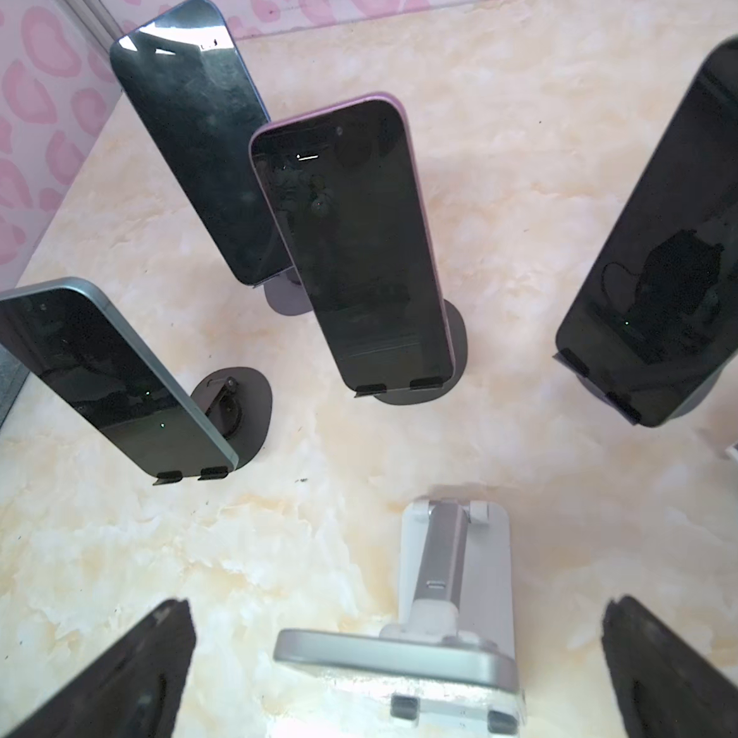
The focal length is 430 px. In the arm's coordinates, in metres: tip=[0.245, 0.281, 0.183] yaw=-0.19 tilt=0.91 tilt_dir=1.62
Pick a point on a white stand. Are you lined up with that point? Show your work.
White stand: pixel (449, 559)
Going straight down, the gripper lands at: (478, 595)
Gap right in the picture ≈ -0.008 m
Gap up in the picture ≈ 0.017 m
Picture right, in the arm's axes = (cos(yaw), sin(yaw)) = (cos(-0.19), sin(-0.19)) = (0.982, -0.189)
Picture up, in the arm's axes = (-sin(yaw), cos(yaw)) = (0.189, 0.982)
Move = gap right × picture right + gap up × picture up = -0.008 × (0.982, -0.189) + 0.017 × (0.189, 0.982) = (-0.005, 0.018) m
Goal = tip + move = (0.245, 0.281) + (-0.005, 0.018) = (0.240, 0.299) m
Distance to move = √((-0.005)² + 0.018²) = 0.019 m
Lined up (within 0.02 m)? 0.019 < 0.02, so yes
